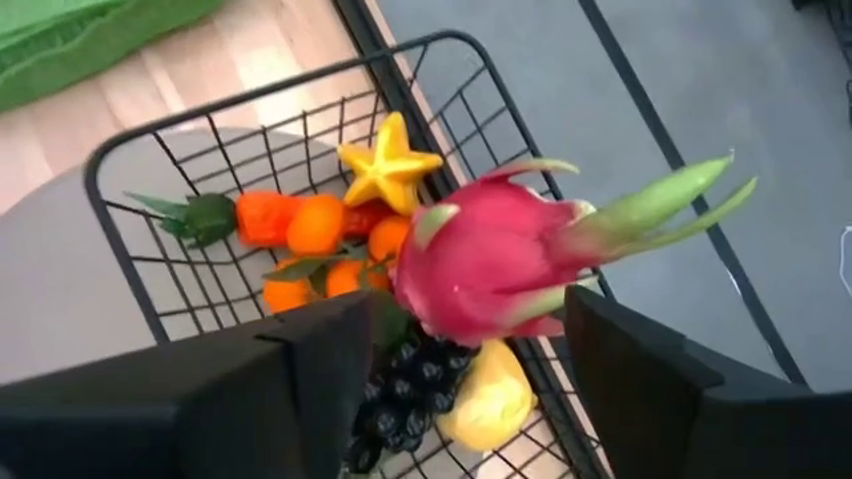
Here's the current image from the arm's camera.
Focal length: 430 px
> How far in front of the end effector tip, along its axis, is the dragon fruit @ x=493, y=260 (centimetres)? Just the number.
6.2
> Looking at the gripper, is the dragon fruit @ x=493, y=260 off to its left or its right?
right
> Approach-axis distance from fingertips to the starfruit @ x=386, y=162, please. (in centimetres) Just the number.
15.3
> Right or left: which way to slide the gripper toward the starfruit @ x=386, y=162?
left
